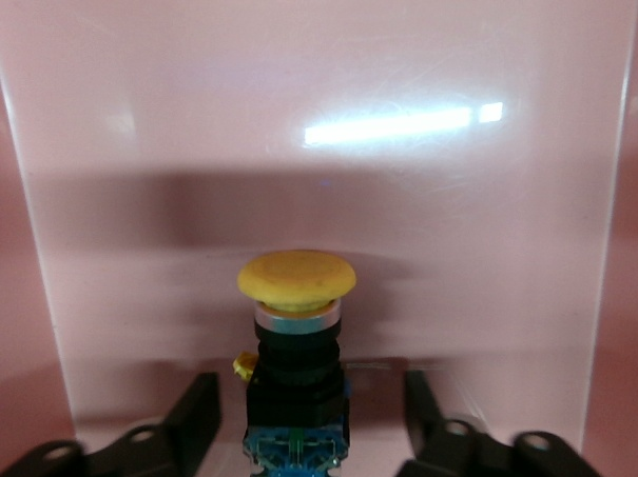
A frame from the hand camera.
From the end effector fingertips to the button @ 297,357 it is 0.03 meters.
